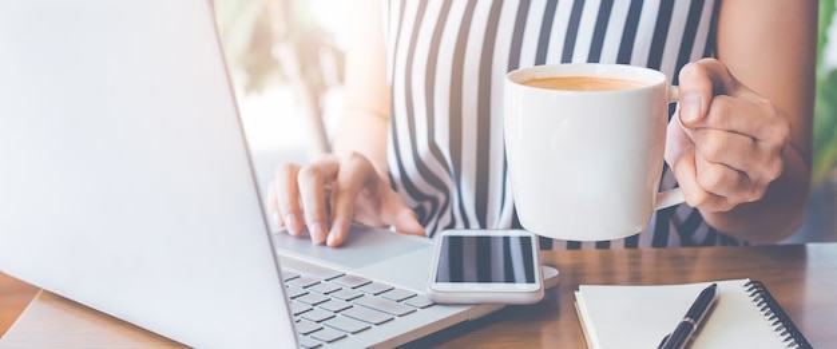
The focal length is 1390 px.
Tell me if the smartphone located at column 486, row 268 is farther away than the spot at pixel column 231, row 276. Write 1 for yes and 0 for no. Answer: 1
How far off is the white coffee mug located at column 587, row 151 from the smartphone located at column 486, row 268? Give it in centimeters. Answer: About 11.9 centimeters, straight-line.
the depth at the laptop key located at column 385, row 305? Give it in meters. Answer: Looks like 0.815 meters.
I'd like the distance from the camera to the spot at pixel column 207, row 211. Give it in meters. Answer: Somewhere near 0.686 meters.
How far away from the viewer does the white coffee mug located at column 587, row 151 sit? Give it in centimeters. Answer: Estimated at 76.9 centimeters.
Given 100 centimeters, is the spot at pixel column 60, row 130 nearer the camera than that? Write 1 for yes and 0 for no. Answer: 1
